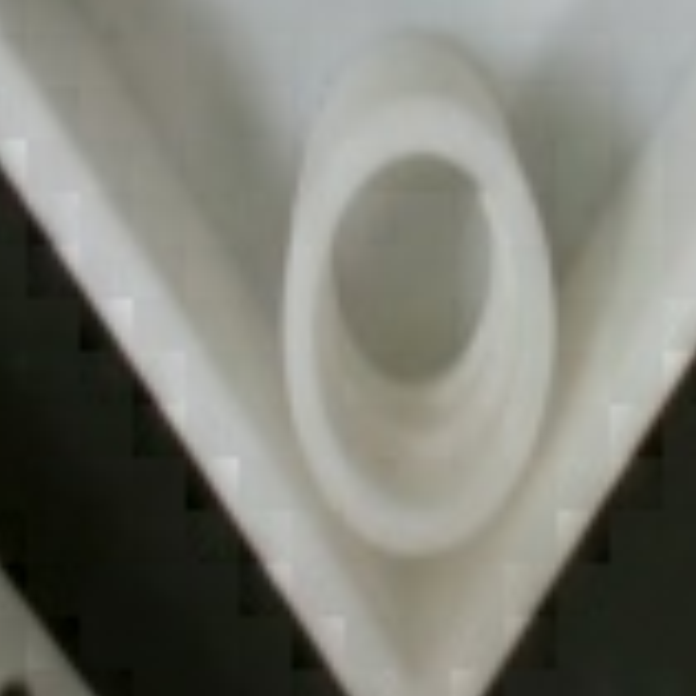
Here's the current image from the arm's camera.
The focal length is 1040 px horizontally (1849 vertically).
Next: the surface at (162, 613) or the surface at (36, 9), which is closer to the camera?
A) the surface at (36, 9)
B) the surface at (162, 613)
A)
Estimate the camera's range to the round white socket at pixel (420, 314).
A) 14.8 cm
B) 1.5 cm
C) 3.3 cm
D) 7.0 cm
A)
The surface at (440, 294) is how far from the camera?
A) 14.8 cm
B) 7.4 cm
A)
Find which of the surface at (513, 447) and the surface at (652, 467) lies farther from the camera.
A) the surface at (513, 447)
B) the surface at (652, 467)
B)
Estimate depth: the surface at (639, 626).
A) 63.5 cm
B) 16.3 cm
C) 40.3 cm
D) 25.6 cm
B)
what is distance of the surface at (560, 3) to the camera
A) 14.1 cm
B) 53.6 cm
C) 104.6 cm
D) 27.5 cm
A)
